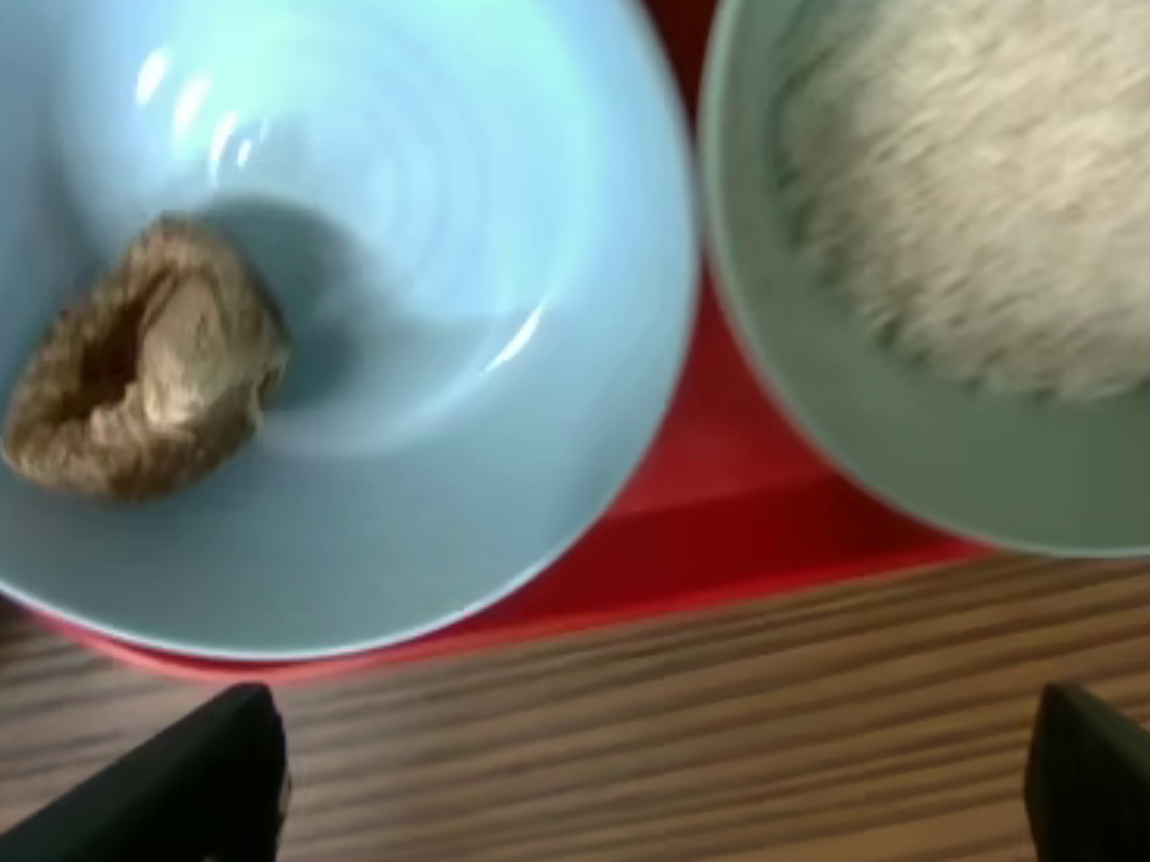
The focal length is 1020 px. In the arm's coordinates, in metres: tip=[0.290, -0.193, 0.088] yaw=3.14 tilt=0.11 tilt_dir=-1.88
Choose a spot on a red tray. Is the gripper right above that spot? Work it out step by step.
Red tray: at (737, 525)
Going straight down, the gripper lands at: (649, 505)
Offset right in the image ≈ 0.018 m
Offset up in the image ≈ -0.026 m
Image right, in the arm's axes = (cos(yaw), sin(yaw)) = (cos(3.14), sin(3.14)) = (-1.000, 0.002)
Image up, in the arm's axes = (-sin(yaw), cos(yaw)) = (-0.002, -1.000)
Move = offset right × image right + offset up × image up = 0.018 × (-1.000, 0.002) + (-0.026) × (-0.002, -1.000) = (-0.018, 0.026) m
New position = tip + move = (0.290, -0.193) + (-0.018, 0.026) = (0.272, -0.167) m
Distance to move = √((-0.018)² + 0.026²) = 0.032 m
Lined up (within 0.02 m)? 0.032 ≥ 0.02, so no
